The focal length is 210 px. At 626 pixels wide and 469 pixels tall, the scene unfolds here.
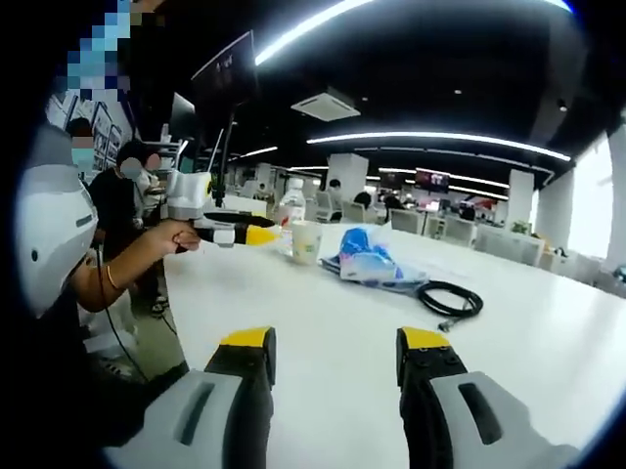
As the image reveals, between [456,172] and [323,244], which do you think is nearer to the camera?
[323,244]

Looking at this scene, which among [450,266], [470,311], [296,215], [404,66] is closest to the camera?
[470,311]

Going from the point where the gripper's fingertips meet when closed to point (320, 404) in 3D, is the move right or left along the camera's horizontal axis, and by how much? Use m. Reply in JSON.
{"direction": "left", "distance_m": 0.019}

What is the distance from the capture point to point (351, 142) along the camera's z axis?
4.794 meters

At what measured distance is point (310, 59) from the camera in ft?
7.098

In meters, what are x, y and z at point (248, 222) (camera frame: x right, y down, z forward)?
(-0.144, -0.027, 0.348)

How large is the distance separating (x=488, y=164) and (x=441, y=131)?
71.86 inches

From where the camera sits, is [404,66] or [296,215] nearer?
[296,215]

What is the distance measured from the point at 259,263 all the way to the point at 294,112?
178.76 inches

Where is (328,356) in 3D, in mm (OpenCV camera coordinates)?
(-2, 120, 187)

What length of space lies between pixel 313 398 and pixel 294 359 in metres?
0.051

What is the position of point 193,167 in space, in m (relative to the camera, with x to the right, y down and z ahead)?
(-1.105, -0.564, 1.345)

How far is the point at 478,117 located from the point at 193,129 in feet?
14.441

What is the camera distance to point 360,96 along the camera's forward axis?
10.278 feet

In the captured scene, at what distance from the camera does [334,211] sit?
3612 millimetres

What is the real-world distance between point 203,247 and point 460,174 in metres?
5.638

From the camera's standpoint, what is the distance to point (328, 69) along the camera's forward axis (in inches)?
95.44

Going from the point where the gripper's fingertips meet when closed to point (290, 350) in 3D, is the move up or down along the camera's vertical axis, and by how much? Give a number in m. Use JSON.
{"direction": "down", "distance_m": 0.059}

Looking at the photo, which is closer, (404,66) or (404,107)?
(404,66)

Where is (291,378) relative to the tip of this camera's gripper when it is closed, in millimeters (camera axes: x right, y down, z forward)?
(-45, 68, 22)

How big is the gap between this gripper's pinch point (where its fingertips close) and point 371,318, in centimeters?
15.7

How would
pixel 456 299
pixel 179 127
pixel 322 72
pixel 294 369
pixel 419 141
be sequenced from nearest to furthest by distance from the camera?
pixel 294 369, pixel 456 299, pixel 179 127, pixel 322 72, pixel 419 141

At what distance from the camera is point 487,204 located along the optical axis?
4083 mm

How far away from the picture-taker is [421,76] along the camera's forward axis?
2199 mm

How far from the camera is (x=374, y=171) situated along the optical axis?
5138 millimetres

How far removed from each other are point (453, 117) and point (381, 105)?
1.446m

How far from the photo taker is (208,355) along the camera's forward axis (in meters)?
0.151
